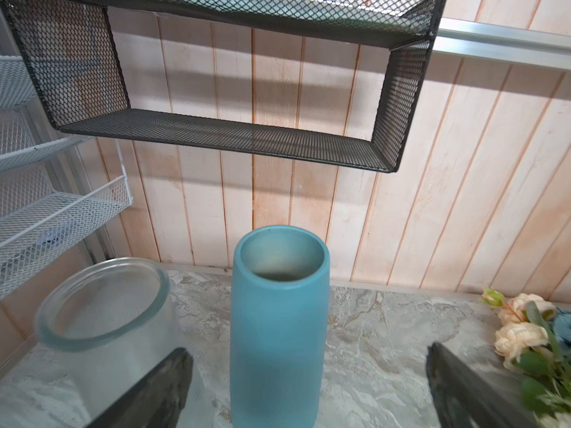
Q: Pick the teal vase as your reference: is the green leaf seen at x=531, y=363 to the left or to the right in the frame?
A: right
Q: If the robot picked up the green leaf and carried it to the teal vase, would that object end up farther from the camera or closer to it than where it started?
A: closer
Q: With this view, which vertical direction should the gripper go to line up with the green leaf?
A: down
